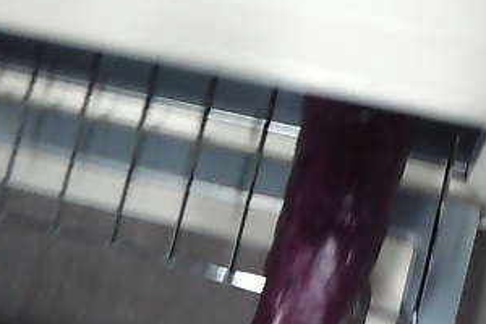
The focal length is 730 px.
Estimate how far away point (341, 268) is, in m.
0.226
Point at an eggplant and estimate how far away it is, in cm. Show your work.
Location: (352, 146)
Opposite edges: (267, 264), (363, 288)
Apparent size = √((363 - 267)² + (288 - 264)²) = 99 px
Real size ≈ 3.2 cm
Depth = focal length × real size / apparent size = 730 × 3.2 / 99 = 23.6 cm
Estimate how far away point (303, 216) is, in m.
0.228
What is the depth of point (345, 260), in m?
0.226
